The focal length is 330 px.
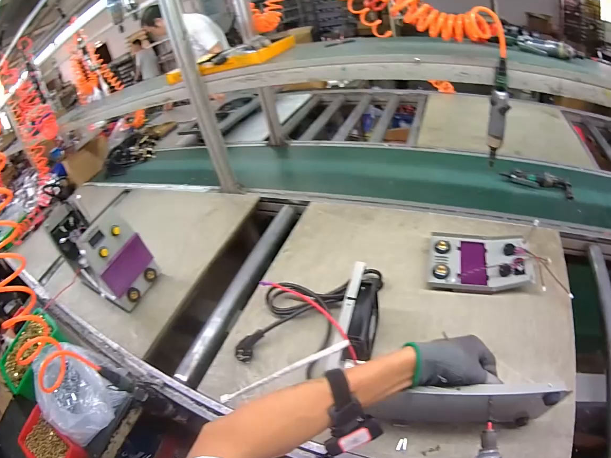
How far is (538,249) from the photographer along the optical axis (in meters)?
0.625

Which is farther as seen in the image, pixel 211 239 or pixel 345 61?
pixel 211 239

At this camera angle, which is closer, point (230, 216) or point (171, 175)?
point (230, 216)

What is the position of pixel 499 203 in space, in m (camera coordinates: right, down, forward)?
(0.548, -0.074, 0.803)

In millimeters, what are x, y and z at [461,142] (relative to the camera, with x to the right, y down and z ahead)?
(568, -319, 1063)

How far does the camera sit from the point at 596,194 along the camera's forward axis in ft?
2.335

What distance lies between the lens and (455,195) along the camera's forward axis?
0.879m

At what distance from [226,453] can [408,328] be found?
411mm

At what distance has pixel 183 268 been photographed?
32.93 inches

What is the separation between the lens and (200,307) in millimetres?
1003

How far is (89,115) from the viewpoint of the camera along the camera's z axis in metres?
1.242

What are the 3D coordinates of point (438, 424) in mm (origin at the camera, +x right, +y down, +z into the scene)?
(213, 318, 426)

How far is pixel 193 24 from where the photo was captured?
171.7 centimetres

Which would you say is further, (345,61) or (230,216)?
(230,216)

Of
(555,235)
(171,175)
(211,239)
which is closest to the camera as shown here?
(555,235)

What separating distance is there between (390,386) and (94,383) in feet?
1.958

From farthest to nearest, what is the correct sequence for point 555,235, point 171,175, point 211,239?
point 171,175 → point 211,239 → point 555,235

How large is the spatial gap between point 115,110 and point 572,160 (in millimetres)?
1806

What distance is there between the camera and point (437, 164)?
3.266 feet

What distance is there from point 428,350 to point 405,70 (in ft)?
1.850

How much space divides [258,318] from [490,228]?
0.584 metres

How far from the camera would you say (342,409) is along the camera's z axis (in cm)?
31.1

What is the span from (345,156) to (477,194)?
1.615 ft
